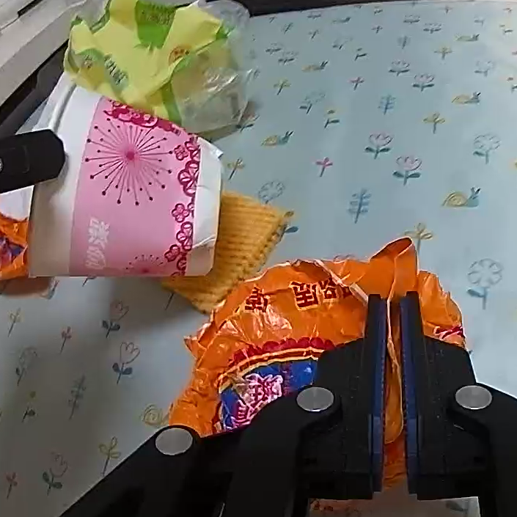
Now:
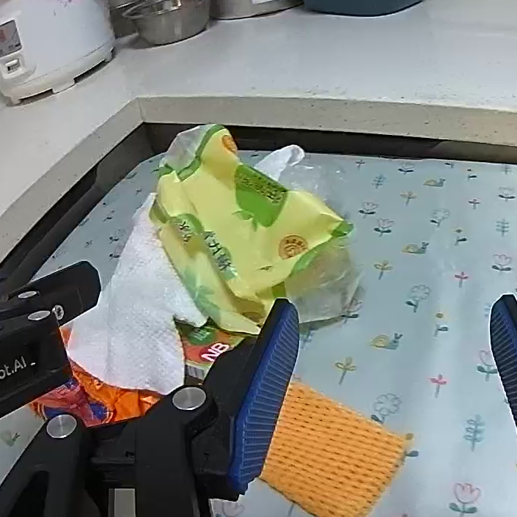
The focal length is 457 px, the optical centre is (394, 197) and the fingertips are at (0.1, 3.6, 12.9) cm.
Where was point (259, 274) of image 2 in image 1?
[148, 80]
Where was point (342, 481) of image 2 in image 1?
[216, 260]
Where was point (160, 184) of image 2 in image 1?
[71, 33]
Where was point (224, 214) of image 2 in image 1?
[126, 49]
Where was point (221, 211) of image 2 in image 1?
[124, 47]
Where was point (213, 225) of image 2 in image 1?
[112, 52]
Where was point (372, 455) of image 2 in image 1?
[250, 235]
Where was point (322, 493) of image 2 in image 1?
[195, 273]
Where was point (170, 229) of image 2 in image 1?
[80, 70]
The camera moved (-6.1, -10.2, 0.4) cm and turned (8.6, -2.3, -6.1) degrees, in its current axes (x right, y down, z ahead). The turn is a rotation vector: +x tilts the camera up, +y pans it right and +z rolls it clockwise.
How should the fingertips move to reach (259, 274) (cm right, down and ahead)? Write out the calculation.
Same point in image 1: (148, 80)
Lens distortion: too large to triangulate
Depth ≈ 27.9 cm
Right of the camera ≈ -8.6 cm
Down from the camera ≈ 4.9 cm
From the fingertips = (right, down, depth) − fingertips = (-8.6, 4.9, 27.9) − (0.1, 3.6, 12.9) = (-8.7, 1.3, 15.0) cm
Would closing now pinch that exact spot? no
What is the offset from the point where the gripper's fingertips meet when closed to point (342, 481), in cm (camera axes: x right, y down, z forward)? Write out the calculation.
Same point in image 1: (216, 260)
Lens distortion: too large to triangulate
Depth ≈ 21.6 cm
Right of the camera ≈ -2.9 cm
Down from the camera ≈ 15.7 cm
From the fingertips = (right, down, depth) − fingertips = (-2.9, 15.7, 21.6) − (0.1, 3.6, 12.9) = (-3.0, 12.1, 8.7) cm
Would closing now pinch that exact spot? no
